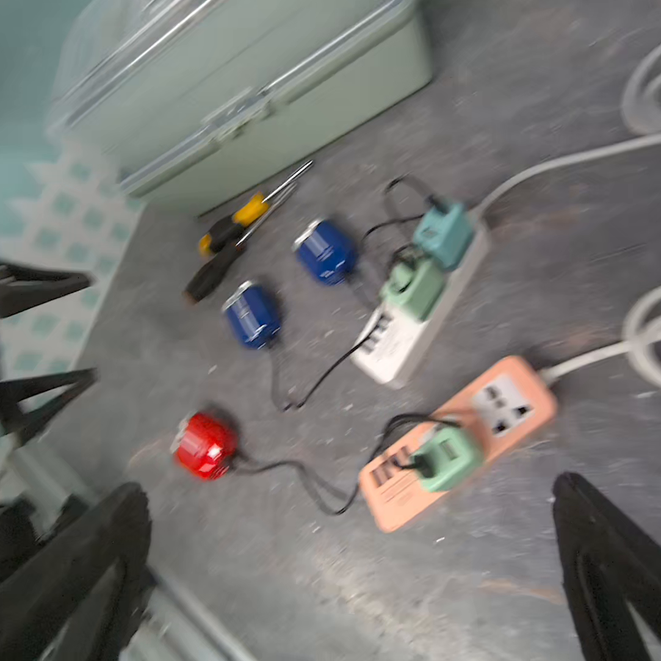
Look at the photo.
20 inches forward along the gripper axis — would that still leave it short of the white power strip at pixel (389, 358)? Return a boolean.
False
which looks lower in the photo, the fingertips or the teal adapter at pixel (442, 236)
In the photo, the fingertips appear lower than the teal adapter at pixel (442, 236).
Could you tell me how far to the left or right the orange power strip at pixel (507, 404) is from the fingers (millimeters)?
Something like 119 millimeters right.
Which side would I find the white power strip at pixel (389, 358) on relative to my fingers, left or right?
Right for the white power strip at pixel (389, 358).
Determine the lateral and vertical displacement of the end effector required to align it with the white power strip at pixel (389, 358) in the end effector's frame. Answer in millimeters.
The gripper should go 36 millimeters right and 127 millimeters down.
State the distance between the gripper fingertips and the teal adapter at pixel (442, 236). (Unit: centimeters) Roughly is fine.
25 centimeters in a straight line.
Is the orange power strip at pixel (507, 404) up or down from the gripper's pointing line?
It's down in the gripper's frame.
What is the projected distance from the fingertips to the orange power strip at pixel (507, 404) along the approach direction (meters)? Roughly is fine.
About 0.17 meters along the axis.
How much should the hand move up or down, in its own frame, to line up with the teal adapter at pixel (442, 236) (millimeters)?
For the arm to point straight at the teal adapter at pixel (442, 236), its up/down shift in the tool frame is 24 millimeters down.
